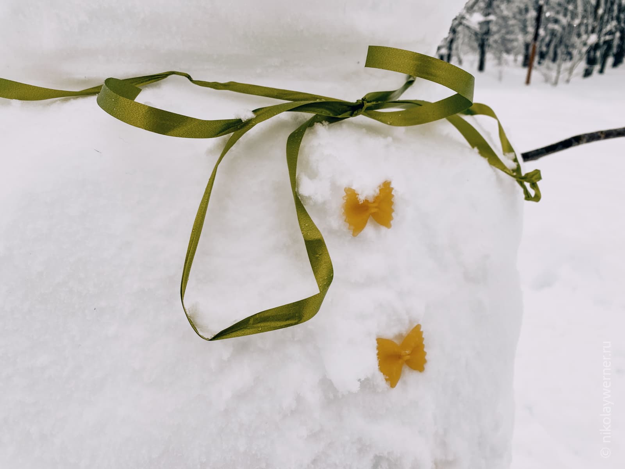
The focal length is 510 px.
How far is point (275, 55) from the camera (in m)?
0.353
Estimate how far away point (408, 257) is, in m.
0.327
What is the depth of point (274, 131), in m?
0.346
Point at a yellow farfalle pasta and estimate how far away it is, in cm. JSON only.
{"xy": [401, 355], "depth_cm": 30.5}
